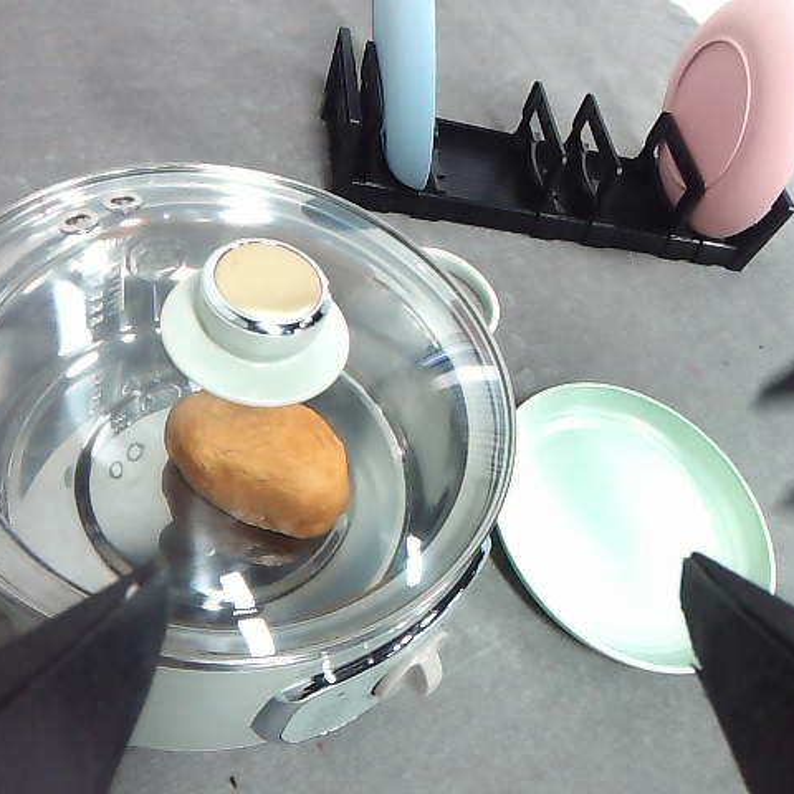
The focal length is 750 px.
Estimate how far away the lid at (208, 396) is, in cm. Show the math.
Physical span ≈ 20.0 cm
Edges: (153, 556), (284, 181)
Span in the image = sqrt((284 - 153)^2 + (556 - 181)^2) = 397 px
Distance = focal length * physical span / span in the image = 750 * 20.0 / 397 = 37.8 cm
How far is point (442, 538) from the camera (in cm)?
31.0
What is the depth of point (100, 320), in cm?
36.5
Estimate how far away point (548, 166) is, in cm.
65.9
